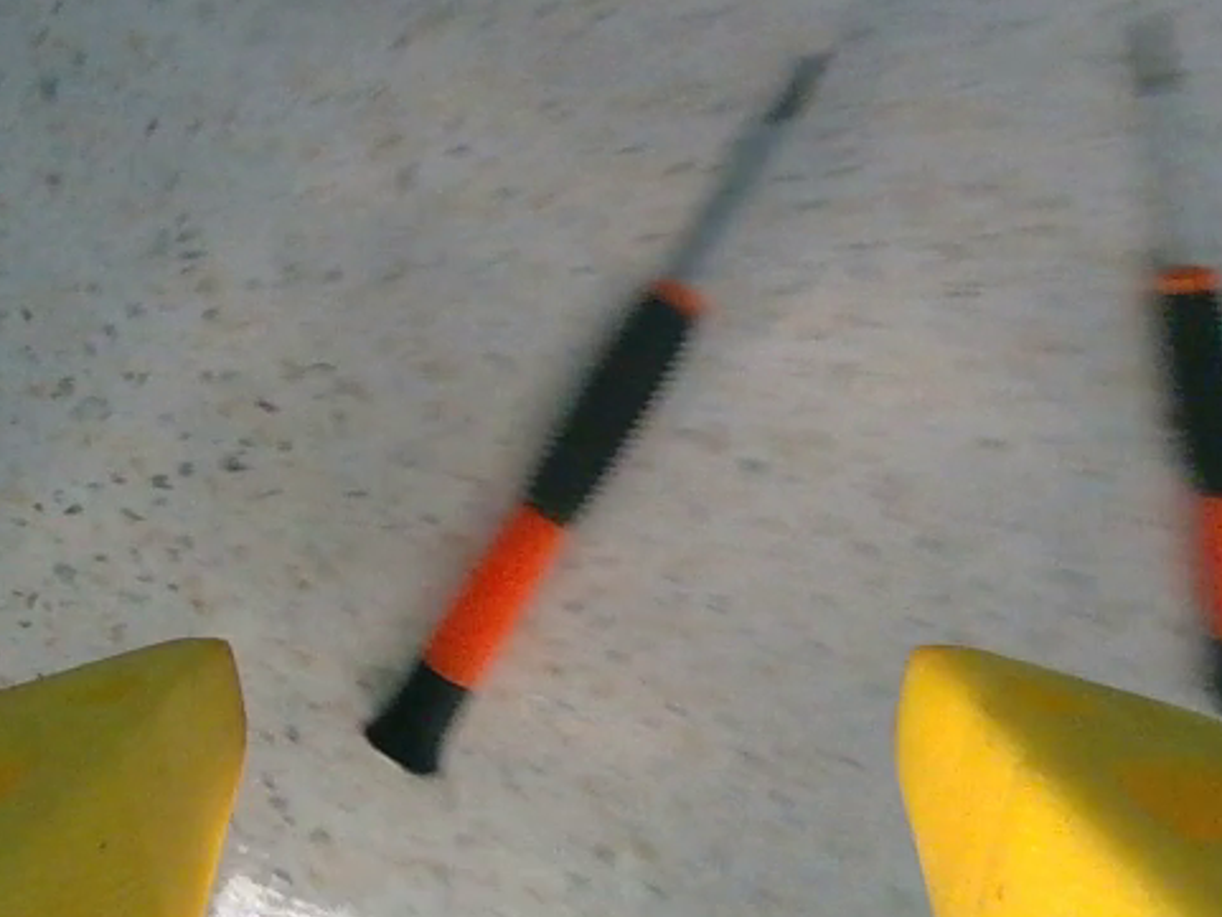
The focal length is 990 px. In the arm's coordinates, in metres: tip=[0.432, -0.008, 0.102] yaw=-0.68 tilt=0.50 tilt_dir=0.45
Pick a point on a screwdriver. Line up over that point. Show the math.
Screwdriver: pixel (636, 361)
Where the gripper would land: (460, 513)
Offset right in the image: about 0.029 m
Offset up in the image: about 0.027 m
Image right, in the arm's axes = (cos(yaw), sin(yaw)) = (cos(-0.68), sin(-0.68)) = (0.778, -0.629)
Image up, in the arm's axes = (-sin(yaw), cos(yaw)) = (0.629, 0.778)
Move = offset right * image right + offset up * image up = 0.029 * (0.778, -0.629) + 0.027 * (0.629, 0.778) = (0.040, 0.003) m
Goal = tip + move = (0.432, -0.008) + (0.040, 0.003) = (0.472, -0.005) m
Distance to move = sqrt(0.040^2 + 0.003^2) = 0.040 m
Lined up to begin with (within 0.02 m)? 0.040 >= 0.02, so no
